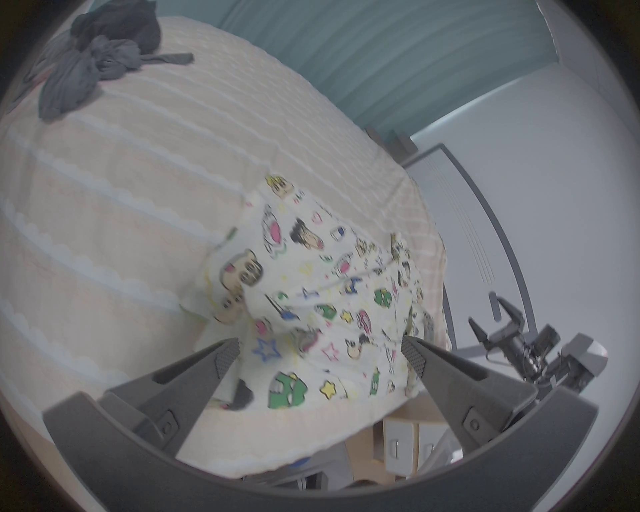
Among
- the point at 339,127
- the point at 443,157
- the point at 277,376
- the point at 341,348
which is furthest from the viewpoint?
the point at 443,157

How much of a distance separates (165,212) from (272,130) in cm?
28.7

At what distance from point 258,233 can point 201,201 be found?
0.251ft

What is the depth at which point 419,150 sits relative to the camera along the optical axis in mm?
1214

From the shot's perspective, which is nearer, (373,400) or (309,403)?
(309,403)

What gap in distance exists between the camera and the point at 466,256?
2.614 feet

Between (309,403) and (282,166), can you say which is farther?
(282,166)

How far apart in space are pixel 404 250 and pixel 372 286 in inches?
10.92

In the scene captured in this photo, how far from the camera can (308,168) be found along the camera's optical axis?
0.341 meters

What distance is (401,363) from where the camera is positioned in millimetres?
295

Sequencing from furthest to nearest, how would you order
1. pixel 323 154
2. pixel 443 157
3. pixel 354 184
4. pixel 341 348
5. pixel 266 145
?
pixel 443 157 > pixel 354 184 > pixel 323 154 > pixel 266 145 > pixel 341 348

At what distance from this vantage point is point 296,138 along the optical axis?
36.3 cm

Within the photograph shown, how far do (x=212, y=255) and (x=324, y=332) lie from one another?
0.149 m

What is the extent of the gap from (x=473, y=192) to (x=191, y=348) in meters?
1.397

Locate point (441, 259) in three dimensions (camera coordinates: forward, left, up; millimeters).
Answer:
(666, -539, -15)

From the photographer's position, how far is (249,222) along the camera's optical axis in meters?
0.188

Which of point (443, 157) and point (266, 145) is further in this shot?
point (443, 157)

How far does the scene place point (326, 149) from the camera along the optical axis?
0.457 m

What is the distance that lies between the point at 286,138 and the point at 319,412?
48.6 cm

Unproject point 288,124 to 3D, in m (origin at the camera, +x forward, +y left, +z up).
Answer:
(0.368, 0.078, 0.332)

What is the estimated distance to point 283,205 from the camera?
0.243m

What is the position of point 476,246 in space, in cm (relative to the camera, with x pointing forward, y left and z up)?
(76.6, -89.1, 5.6)

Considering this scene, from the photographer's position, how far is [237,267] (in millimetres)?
158
